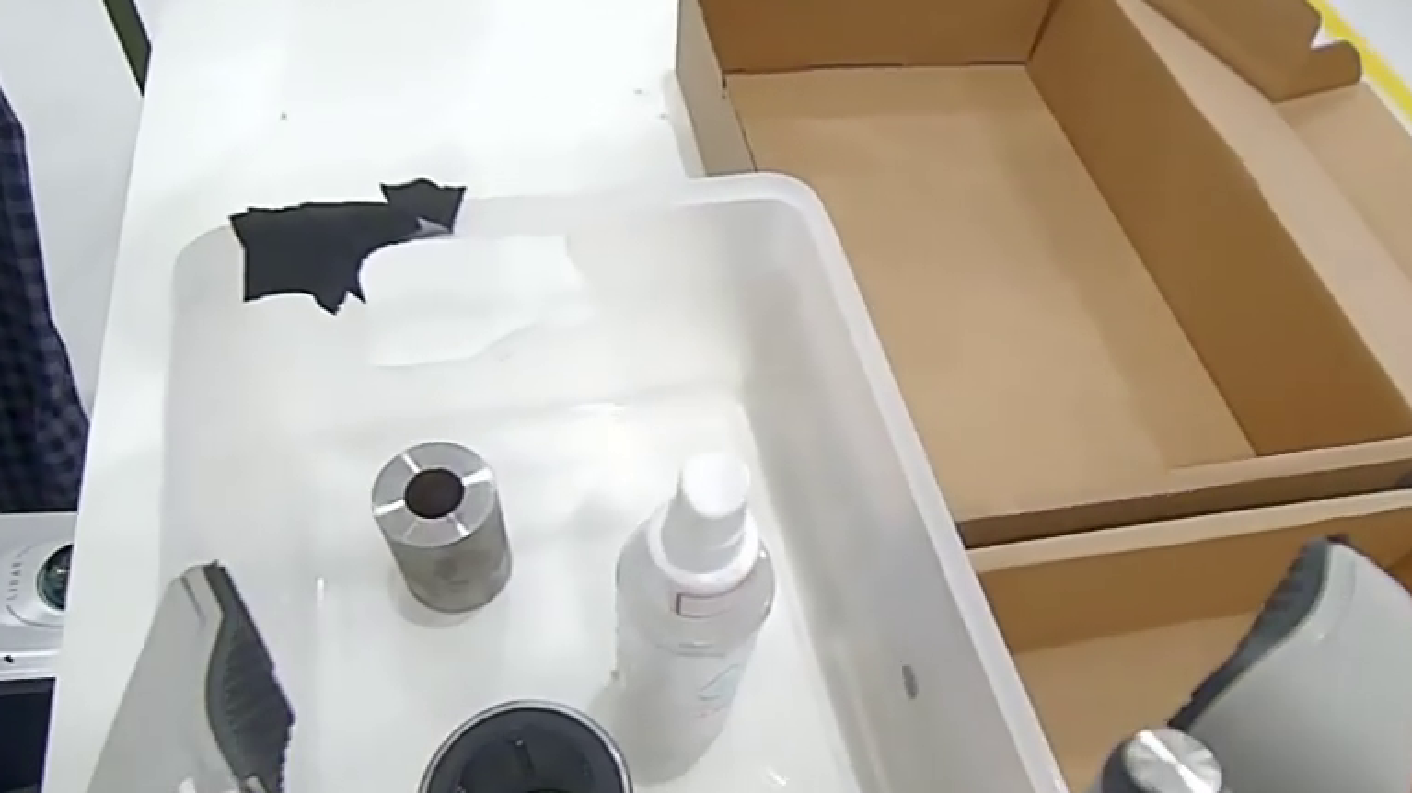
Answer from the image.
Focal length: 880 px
(1) From the camera's view, which side of the metal cylinder near column 431, row 501 should I push, right or left, to slide it away from the white cap near column 702, row 541?
(A) right (B) left
Solution: (A) right
(2) Suppose someone mistakenly exchanged the positions of the metal cylinder near column 431, row 501 and the white cap near column 702, row 541. Would the white cap near column 702, row 541 end up on the right or left of the metal cylinder near column 431, row 501 from this camera's view?
(A) left (B) right
Solution: (A) left
(3) If the metal cylinder near column 431, row 501 gets picked up only if it is not farther from the camera than the white cap near column 702, row 541, does the metal cylinder near column 431, row 501 get picked up?
(A) yes (B) no
Solution: (B) no
(4) If both were identical tools, which would look larger to this wrist camera, the metal cylinder near column 431, row 501 or the white cap near column 702, row 541?
(A) the white cap (B) the metal cylinder
Solution: (A) the white cap
